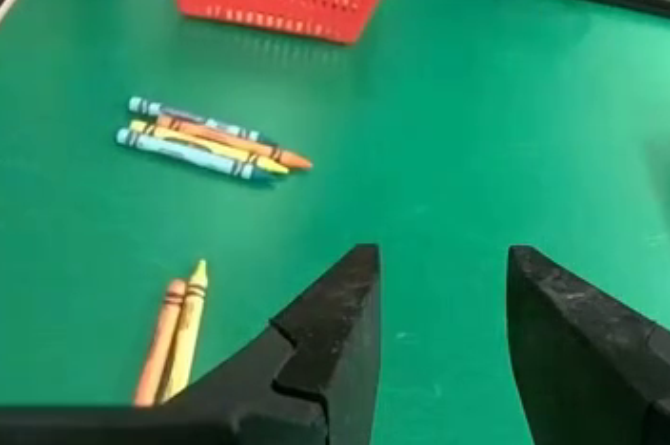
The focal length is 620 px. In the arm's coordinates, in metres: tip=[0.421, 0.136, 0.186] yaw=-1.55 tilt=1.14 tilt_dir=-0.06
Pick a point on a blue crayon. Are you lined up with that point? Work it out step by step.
Blue crayon: pixel (197, 156)
Going straight down, the gripper lands: below the picture
Gap right in the picture ≈ -0.093 m
Gap up in the picture ≈ 0.187 m
Picture right, in the arm's axes = (cos(yaw), sin(yaw)) = (cos(-1.55), sin(-1.55)) = (0.021, -1.000)
Picture up, in the arm's axes = (-sin(yaw), cos(yaw)) = (1.000, 0.021)
Move = gap right × picture right + gap up × picture up = -0.093 × (0.021, -1.000) + 0.187 × (1.000, 0.021) = (0.185, 0.097) m
New position = tip + move = (0.421, 0.136) + (0.185, 0.097) = (0.606, 0.233) m
Length of the move = √(0.185² + 0.097²) = 0.209 m
Lined up (within 0.02 m)? 0.209 ≥ 0.02, so no
